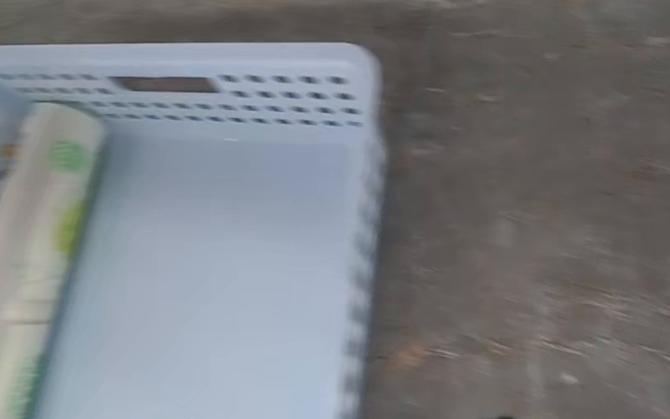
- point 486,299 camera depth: 29.6 centimeters
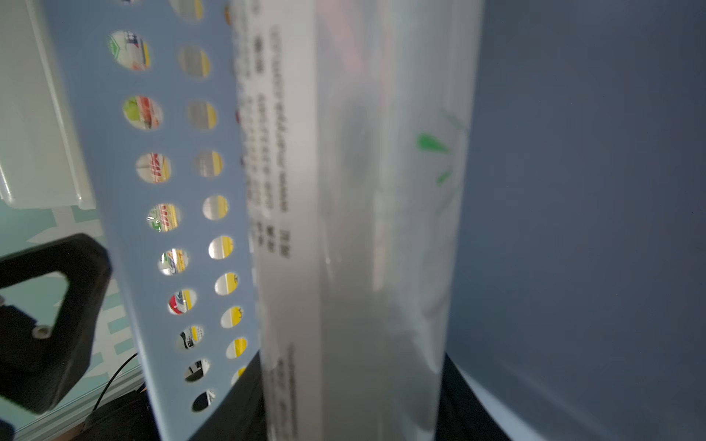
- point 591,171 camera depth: 6.1 centimeters
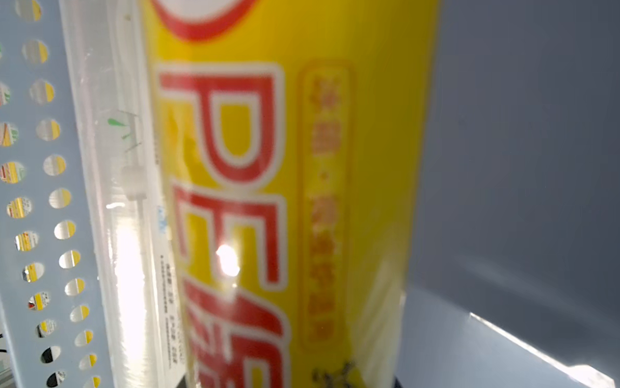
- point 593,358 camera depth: 9.5 centimeters
